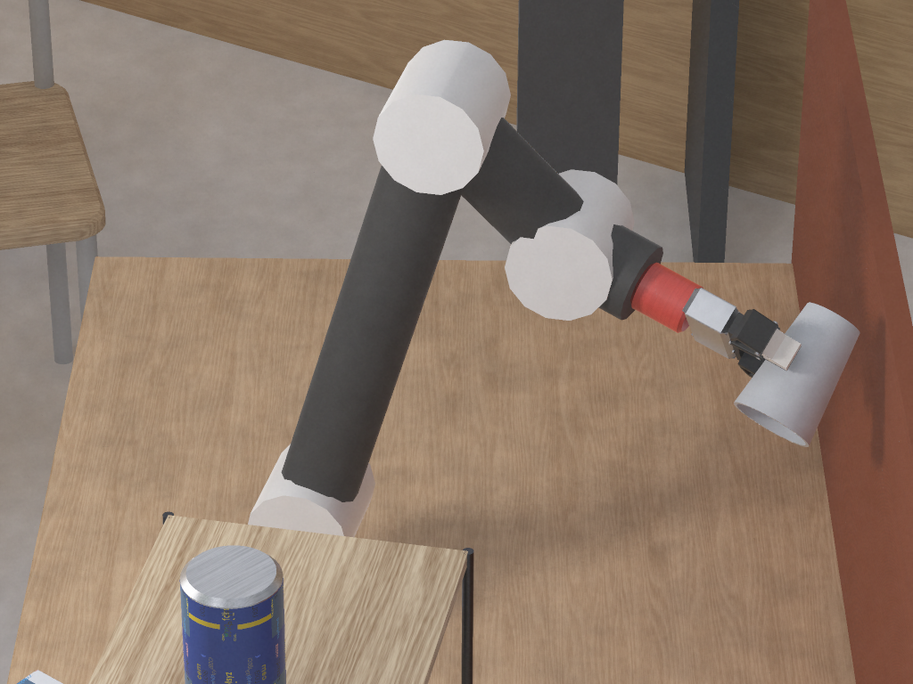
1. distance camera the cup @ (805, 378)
About 8.6 ft.
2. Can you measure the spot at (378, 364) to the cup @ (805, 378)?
About 1.2 ft.
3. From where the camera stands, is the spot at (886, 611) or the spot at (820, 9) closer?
The spot at (886, 611).
